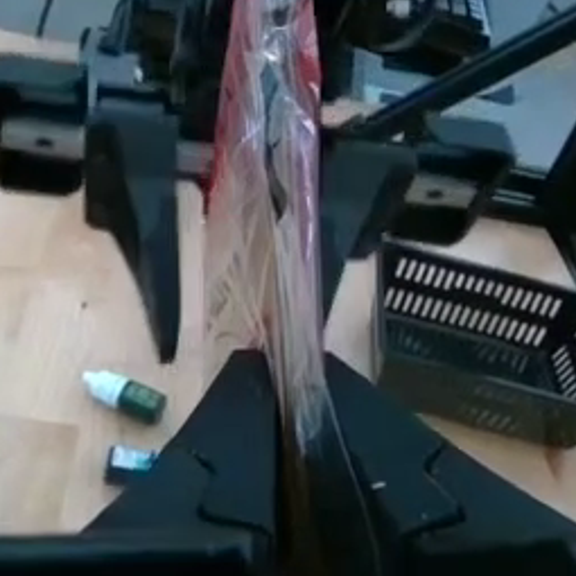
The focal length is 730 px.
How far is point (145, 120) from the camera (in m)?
0.231
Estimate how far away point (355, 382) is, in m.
0.094
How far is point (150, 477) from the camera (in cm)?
6.8
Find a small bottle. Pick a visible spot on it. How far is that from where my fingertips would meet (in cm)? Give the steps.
Where the fingertips would meet: pixel (279, 377), depth ≈ 11.0 cm
Small bottle: pixel (127, 396), depth ≈ 40.2 cm
Ahead = object depth - fingertip depth = 40.2 - 11.0 = 29.2 cm
Right of the fingertips ≈ -5.6 cm
Down from the fingertips ≈ 6.2 cm
Straight-line distance = √(ahead² + right² + down²) = √(29.2² + (-5.6)² + 6.2²) = 30.4 cm
